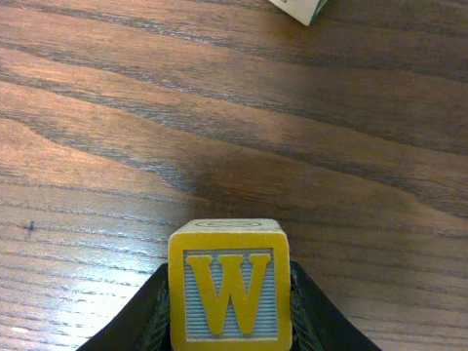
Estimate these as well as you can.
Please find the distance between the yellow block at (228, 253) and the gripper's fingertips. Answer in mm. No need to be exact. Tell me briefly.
Approximately 24 mm.
